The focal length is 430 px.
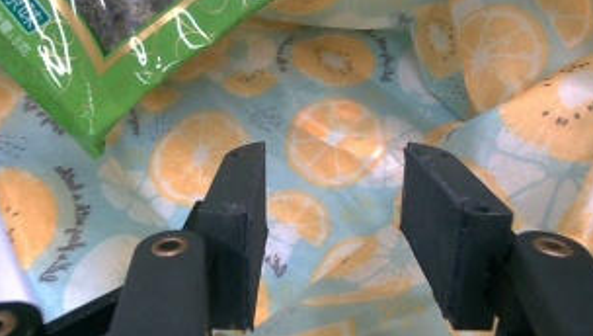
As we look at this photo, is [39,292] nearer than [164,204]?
Yes

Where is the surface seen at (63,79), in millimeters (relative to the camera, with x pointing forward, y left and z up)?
(116, 64, 25)

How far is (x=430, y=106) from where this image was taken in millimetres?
221

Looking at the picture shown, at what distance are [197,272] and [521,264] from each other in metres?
0.049

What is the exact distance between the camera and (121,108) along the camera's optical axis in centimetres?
11.9

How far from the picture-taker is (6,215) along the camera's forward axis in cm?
16.4

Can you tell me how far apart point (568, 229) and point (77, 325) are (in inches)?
4.24

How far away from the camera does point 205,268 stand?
0.213ft

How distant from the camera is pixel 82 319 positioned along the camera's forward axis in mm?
65

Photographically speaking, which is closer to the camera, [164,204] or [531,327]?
[531,327]

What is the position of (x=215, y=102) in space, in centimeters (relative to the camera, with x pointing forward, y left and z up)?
(22.7, 4.3, 3.5)

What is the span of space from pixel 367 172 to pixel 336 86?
0.055 meters

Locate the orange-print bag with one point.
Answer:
(512,92)

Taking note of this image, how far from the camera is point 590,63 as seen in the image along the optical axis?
13.5 centimetres

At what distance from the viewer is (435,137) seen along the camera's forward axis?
205mm

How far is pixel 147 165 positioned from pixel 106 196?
3.8 cm

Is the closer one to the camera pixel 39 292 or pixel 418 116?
pixel 39 292

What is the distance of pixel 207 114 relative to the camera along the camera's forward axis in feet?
0.736
